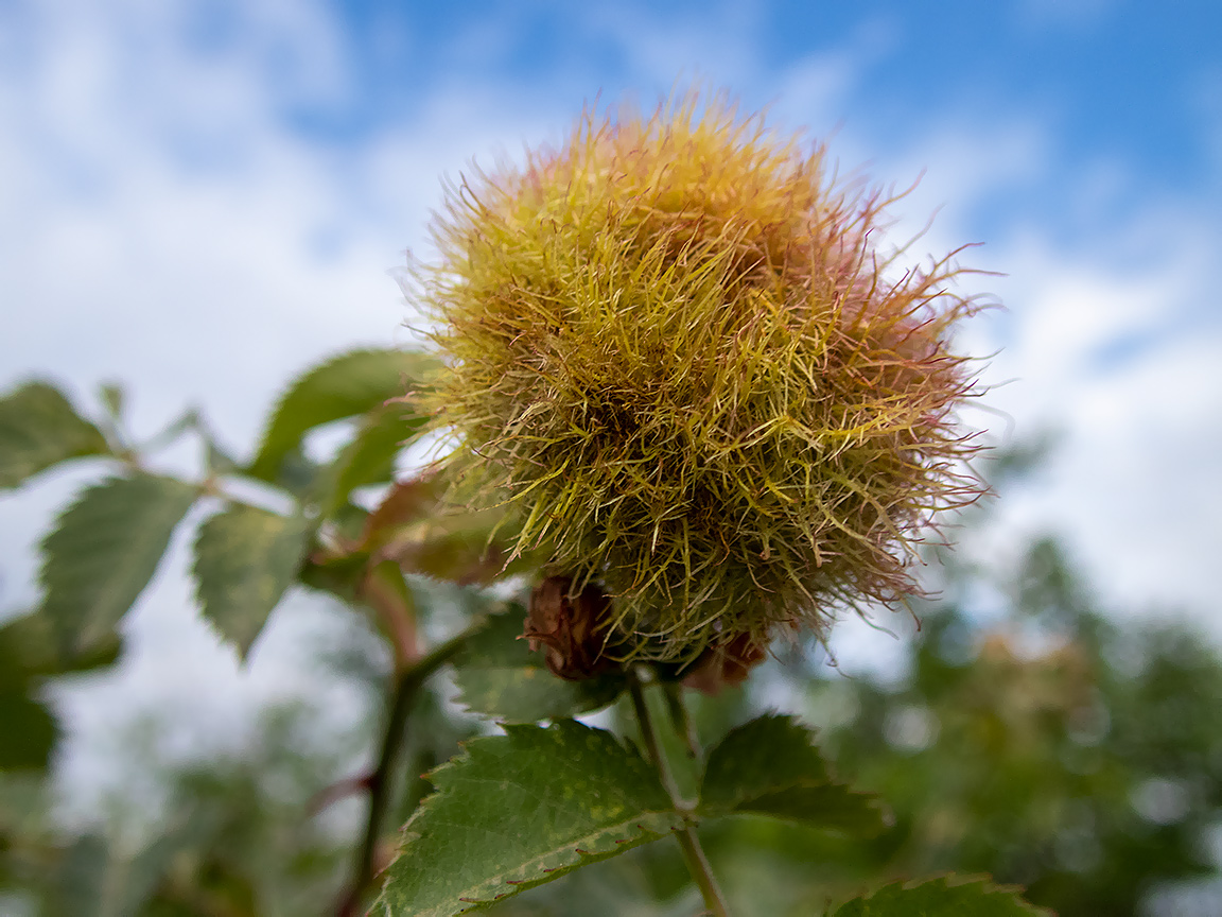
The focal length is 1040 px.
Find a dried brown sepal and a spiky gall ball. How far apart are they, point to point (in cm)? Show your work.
Dried brown sepal: pixel (571, 628), depth: about 9.0 cm
Spiky gall ball: pixel (698, 375), depth: about 8.4 cm
Offset across the image: about 2.4 cm
Depth offset = 9.0 - 8.4 = 0.6 cm
Straight-line distance = sqrt(offset across the image^2 + depth offset^2) = sqrt(2.4^2 + 0.6^2) = 2.5 cm
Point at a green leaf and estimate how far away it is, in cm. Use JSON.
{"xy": [336, 399], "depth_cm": 13.4}
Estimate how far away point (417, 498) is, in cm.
11.1
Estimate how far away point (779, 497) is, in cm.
8.3
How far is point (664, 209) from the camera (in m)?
0.092
